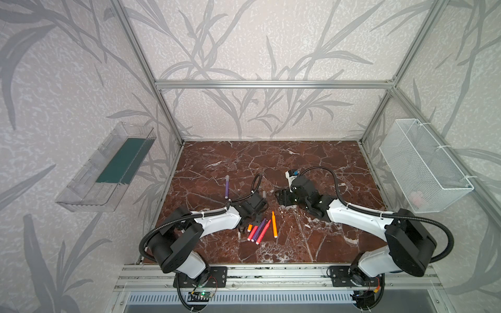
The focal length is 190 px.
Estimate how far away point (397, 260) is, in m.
0.465
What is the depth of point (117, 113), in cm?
74.2
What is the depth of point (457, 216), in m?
0.680
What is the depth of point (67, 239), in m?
0.565
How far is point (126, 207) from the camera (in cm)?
80.8
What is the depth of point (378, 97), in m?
1.052
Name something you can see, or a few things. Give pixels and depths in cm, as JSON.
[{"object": "purple highlighter pen", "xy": [227, 191], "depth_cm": 99.1}, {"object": "yellow orange highlighter pen", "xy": [274, 223], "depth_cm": 88.4}, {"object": "white wire mesh basket", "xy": [433, 182], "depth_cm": 62.4}, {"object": "circuit board with wires", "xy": [192, 296], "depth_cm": 72.7}]
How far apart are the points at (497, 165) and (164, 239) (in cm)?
94.9
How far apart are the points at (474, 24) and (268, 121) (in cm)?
87.9
